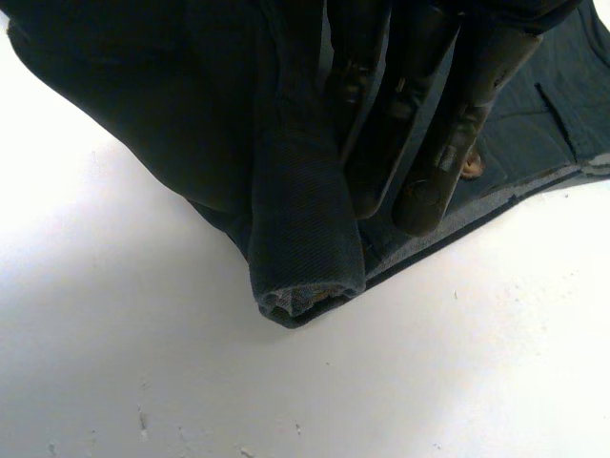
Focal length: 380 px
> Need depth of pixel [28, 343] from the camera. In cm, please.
10.0cm
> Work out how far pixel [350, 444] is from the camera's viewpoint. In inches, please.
4.7in
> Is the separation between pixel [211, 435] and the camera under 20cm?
yep
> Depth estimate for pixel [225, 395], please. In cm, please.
11.2cm
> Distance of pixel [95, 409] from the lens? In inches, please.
3.9in
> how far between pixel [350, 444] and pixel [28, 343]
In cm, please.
9.9cm
